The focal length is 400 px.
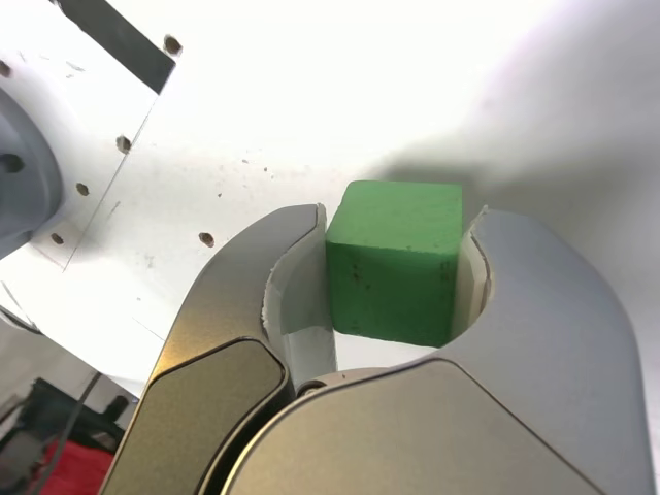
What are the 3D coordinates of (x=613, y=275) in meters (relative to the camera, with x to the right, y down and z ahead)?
(0.133, 0.013, 0.185)

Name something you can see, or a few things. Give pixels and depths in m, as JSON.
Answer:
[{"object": "green cube", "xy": [397, 259], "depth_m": 0.109}]

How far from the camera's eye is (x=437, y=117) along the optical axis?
0.542ft

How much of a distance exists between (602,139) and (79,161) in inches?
10.21

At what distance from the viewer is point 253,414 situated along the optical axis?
2.46 inches

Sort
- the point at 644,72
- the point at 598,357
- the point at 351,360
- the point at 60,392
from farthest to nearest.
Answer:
the point at 60,392 → the point at 351,360 → the point at 644,72 → the point at 598,357

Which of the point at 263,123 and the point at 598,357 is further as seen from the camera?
the point at 263,123

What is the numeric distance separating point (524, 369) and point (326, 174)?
5.78 inches

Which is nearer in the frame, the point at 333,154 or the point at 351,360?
the point at 333,154

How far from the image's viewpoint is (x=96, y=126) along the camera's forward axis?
0.695ft

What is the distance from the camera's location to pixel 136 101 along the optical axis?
0.20 metres

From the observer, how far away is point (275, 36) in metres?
0.16

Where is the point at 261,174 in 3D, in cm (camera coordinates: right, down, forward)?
(-3.3, -3.7, 20.3)

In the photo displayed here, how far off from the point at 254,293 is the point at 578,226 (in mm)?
156

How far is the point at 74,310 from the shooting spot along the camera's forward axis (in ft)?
1.04

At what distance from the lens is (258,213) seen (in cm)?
21.8

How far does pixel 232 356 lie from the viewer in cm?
7.2

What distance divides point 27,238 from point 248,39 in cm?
22.0
